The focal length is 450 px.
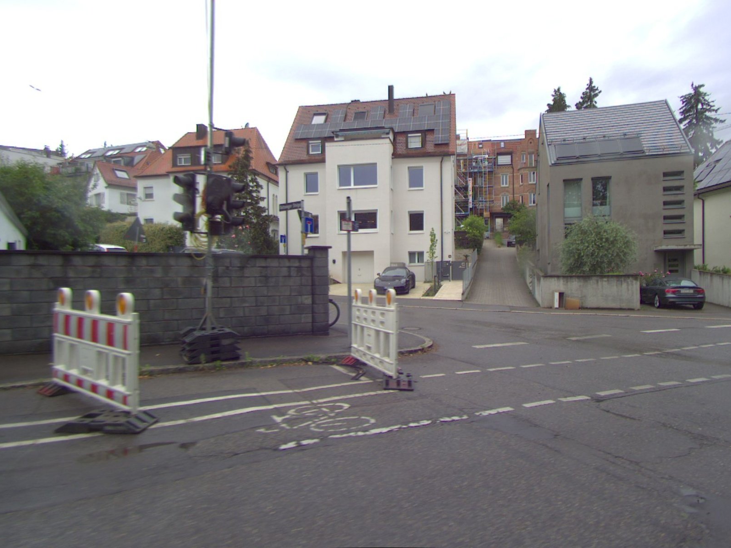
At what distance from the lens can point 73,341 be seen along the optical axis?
5396 mm

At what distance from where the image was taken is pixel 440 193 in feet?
102

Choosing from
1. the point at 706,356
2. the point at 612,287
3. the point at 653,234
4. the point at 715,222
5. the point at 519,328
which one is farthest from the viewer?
the point at 715,222

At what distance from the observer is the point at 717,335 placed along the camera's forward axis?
35.8ft

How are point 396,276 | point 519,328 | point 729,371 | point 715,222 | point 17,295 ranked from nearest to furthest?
point 729,371, point 17,295, point 519,328, point 396,276, point 715,222

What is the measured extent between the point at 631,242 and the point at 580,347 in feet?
53.8

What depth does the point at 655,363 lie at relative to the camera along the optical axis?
7.79m

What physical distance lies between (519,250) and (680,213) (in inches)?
473

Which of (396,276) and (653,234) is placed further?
(653,234)

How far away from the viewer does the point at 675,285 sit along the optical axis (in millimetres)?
19288

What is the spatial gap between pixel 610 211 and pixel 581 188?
216 cm

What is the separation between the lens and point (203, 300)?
7700 millimetres

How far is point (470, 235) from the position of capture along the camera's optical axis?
1677 inches

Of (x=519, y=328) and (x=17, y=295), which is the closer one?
(x=17, y=295)

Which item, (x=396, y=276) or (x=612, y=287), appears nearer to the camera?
(x=612, y=287)

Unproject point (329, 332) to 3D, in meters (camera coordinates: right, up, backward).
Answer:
(-0.90, -1.42, -11.49)

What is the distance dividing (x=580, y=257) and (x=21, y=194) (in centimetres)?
2376

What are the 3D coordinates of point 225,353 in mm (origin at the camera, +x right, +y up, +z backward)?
(-2286, -1248, -7506)

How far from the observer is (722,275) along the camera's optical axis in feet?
66.2

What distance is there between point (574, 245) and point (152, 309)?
21.1 meters

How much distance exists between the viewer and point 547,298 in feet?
66.7

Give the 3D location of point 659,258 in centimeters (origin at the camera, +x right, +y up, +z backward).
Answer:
(1741, 90, -2572)

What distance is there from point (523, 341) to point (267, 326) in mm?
5694
